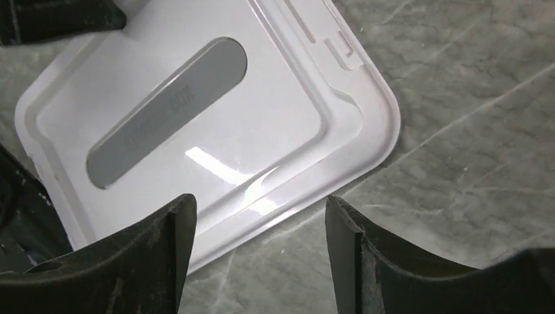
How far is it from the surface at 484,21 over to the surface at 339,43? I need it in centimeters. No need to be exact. 8 cm
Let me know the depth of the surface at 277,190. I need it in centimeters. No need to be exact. 25 cm
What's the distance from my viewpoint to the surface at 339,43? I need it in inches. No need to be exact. 9 in
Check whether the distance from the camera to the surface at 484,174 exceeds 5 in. yes
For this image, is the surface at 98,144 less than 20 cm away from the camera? no
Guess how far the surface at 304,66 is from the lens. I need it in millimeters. 234 mm
